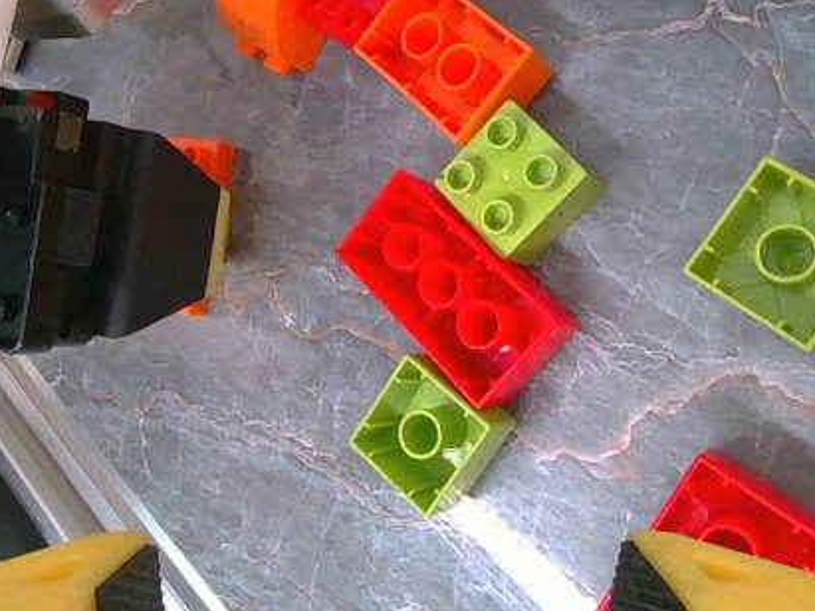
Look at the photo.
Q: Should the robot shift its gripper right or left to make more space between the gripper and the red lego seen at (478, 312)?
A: Left.
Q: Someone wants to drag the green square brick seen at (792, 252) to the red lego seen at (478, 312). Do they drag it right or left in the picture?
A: Left.
